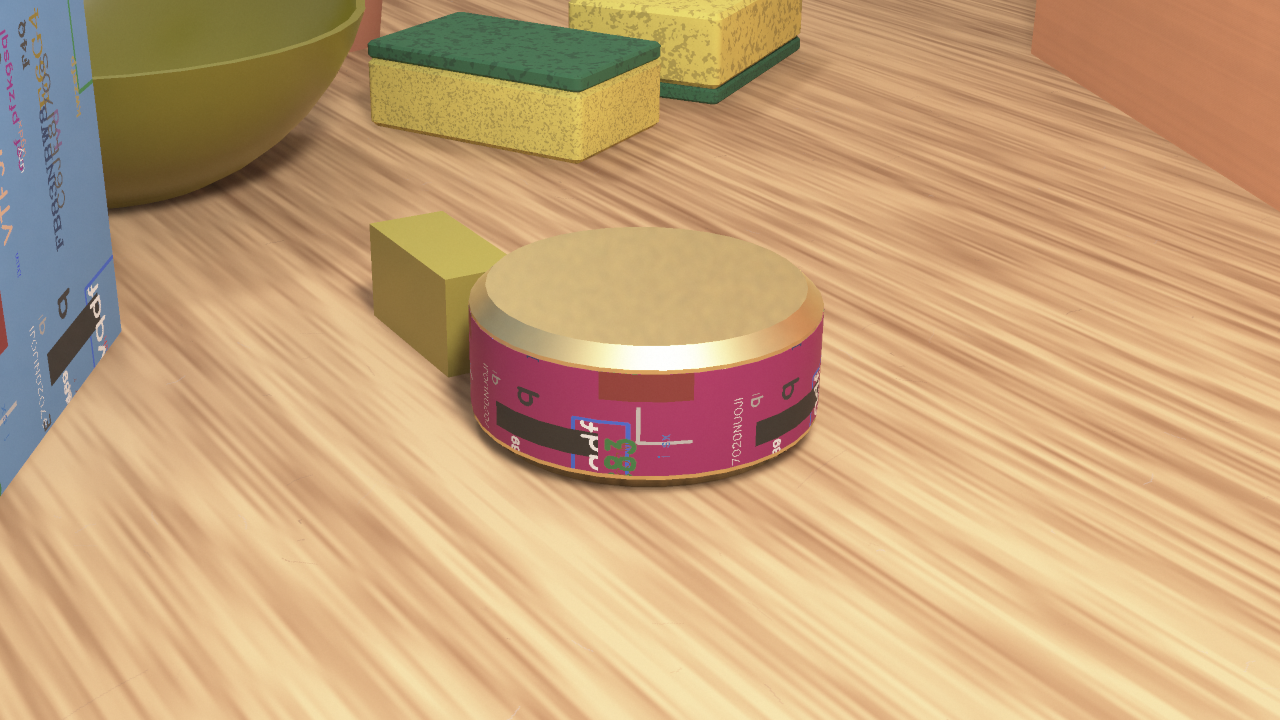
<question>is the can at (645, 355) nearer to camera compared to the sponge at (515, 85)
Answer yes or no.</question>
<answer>Yes.</answer>
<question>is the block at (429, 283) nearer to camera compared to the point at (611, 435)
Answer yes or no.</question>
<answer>No.</answer>
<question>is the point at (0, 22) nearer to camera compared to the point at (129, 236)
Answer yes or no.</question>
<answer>Yes.</answer>
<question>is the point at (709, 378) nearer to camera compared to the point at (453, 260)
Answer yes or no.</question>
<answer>Yes.</answer>
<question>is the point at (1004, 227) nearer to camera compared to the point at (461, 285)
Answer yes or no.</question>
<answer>No.</answer>
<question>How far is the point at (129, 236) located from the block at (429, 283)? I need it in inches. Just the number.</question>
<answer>5.6</answer>
